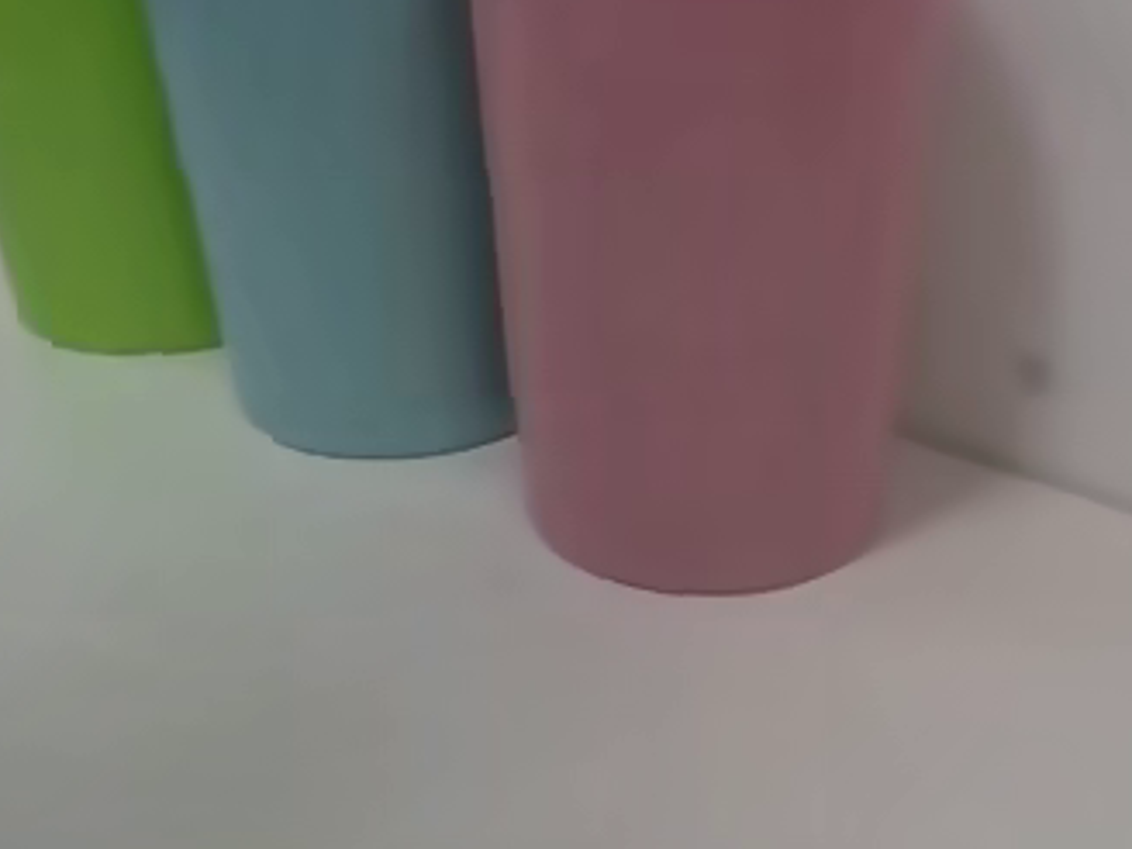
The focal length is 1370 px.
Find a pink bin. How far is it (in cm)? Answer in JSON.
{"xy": [702, 153], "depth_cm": 40.8}
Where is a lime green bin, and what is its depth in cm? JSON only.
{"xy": [46, 60], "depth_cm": 57.0}
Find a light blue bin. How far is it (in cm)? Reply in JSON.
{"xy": [312, 39], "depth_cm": 47.7}
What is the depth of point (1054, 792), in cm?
42.3
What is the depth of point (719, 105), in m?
0.398
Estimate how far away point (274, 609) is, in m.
0.490
